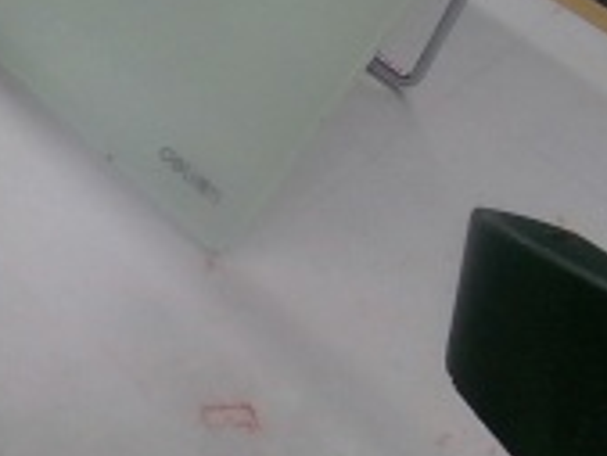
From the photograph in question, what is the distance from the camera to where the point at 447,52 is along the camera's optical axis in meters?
0.359

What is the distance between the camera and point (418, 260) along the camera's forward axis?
0.253 meters

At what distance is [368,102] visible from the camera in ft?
1.002

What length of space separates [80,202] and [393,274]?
0.311 ft

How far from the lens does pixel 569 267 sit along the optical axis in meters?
0.089

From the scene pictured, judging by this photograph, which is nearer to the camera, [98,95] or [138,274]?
[138,274]

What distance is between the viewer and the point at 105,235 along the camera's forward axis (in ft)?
0.668

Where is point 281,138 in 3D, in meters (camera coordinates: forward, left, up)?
(0.205, 0.006, 0.023)

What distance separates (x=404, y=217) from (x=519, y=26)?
0.610 ft

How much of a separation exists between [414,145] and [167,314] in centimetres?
13.6

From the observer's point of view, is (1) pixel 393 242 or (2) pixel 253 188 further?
(1) pixel 393 242

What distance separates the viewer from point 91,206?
8.19 inches

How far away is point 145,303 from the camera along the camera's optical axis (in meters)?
0.194

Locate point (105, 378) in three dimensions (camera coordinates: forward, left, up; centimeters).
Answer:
(17.4, 4.5, -3.5)

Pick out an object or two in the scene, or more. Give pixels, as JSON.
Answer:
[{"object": "wire stand", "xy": [450, 5]}]

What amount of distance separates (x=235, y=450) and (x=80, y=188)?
0.084m

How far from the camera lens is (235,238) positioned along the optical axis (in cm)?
21.3

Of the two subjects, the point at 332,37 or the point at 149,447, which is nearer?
the point at 149,447
